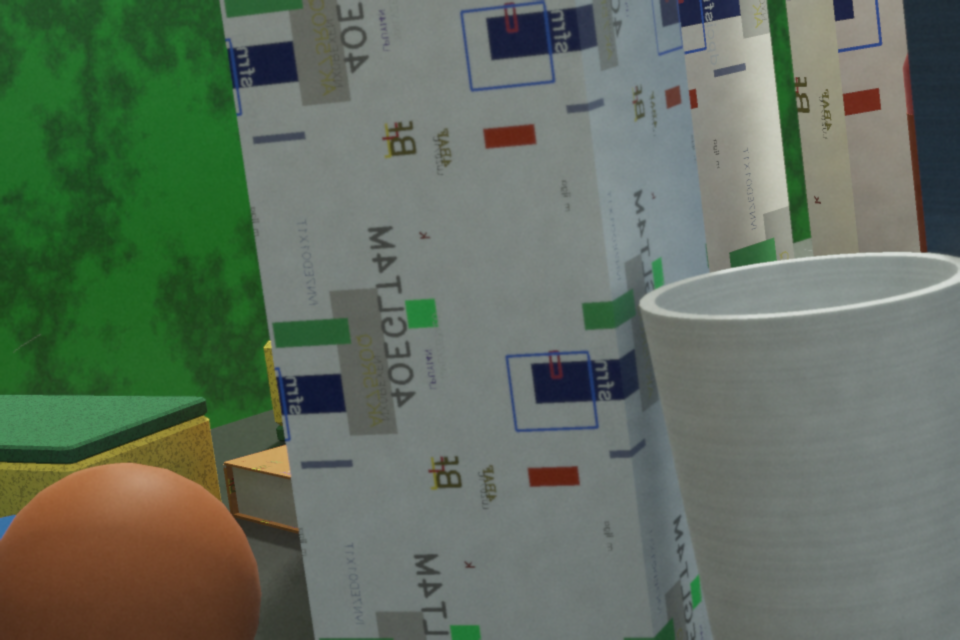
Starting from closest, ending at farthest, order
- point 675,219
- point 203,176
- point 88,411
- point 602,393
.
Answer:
point 602,393
point 675,219
point 88,411
point 203,176

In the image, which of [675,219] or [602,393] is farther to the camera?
[675,219]

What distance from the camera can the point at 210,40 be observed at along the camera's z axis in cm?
130.5

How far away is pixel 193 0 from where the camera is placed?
1.29 m

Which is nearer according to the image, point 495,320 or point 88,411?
point 495,320

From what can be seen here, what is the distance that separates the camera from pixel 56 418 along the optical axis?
0.77 metres

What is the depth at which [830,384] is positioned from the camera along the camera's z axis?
0.42 meters

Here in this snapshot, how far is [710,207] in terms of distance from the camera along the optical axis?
2.993 ft

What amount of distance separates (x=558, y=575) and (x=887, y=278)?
93 millimetres

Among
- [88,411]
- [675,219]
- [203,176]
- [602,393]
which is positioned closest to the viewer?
[602,393]

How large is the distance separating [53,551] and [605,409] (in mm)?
144

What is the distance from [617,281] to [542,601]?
7.1 centimetres

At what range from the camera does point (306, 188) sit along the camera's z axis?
1.573 ft

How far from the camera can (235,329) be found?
132.3 cm

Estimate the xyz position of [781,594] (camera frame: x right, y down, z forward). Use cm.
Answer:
(5.8, 5.3, 43.5)

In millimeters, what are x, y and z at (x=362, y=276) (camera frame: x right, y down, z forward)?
(-25, -9, 479)

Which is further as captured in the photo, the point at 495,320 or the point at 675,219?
the point at 675,219

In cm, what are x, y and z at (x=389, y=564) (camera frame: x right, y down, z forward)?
(-2.0, 5.3, 49.1)

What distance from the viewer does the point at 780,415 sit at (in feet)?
1.39

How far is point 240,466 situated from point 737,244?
0.27 m

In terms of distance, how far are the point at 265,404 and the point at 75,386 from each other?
13.8 cm

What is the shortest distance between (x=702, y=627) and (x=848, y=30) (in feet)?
1.44

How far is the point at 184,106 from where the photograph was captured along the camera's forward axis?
129.2 centimetres
